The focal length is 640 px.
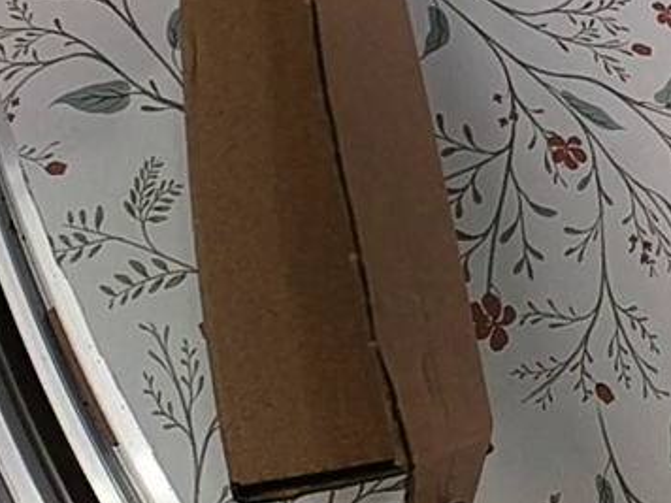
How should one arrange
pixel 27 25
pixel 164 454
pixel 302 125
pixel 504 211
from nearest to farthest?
1. pixel 302 125
2. pixel 164 454
3. pixel 504 211
4. pixel 27 25

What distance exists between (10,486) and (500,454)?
0.169m

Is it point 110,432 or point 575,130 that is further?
point 575,130

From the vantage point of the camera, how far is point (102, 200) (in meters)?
0.226

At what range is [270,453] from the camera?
112 mm

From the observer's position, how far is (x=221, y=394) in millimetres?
115

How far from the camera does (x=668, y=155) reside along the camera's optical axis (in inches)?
9.14

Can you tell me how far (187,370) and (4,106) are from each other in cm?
13.3

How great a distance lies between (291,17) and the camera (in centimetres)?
13.2

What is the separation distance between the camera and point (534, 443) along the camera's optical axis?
203 millimetres

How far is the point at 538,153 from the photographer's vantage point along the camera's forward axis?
0.761 ft

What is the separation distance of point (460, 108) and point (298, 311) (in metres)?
0.145

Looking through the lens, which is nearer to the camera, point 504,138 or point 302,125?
point 302,125

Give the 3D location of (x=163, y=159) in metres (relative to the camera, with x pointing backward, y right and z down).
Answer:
(-0.230, -0.064, -0.033)

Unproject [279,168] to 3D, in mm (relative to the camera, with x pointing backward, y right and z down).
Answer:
(-126, -11, -16)

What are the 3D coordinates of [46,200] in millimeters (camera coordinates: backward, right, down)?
(-225, -109, -17)

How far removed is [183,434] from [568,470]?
12.8 cm

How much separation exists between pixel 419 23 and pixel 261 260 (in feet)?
0.537

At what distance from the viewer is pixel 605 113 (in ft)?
0.777

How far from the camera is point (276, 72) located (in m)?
0.130

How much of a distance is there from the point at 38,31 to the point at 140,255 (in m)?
0.115

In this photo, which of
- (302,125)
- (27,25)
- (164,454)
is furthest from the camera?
(27,25)
